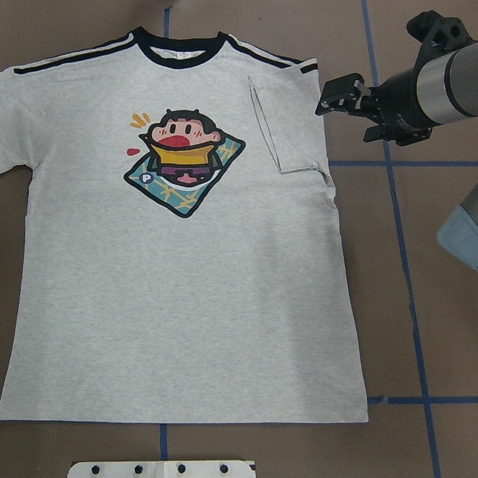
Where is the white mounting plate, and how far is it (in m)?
(207, 471), 0.711 m
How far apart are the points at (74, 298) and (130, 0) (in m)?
0.617
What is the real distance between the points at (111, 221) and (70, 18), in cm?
45.2
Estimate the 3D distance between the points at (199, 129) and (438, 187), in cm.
43.6
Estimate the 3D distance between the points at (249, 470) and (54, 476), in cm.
27.7
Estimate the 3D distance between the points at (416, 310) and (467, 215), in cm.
31.7
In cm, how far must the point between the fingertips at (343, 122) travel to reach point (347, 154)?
17.4
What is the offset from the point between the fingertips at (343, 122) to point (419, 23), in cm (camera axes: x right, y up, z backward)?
4.2, 8.8, 14.6
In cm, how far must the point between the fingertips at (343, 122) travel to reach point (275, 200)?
18.4
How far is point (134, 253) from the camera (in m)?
0.836
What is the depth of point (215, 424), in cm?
74.4
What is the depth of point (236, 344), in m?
0.784
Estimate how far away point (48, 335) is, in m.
0.789
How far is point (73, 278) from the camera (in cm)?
82.1
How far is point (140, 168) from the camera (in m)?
0.892
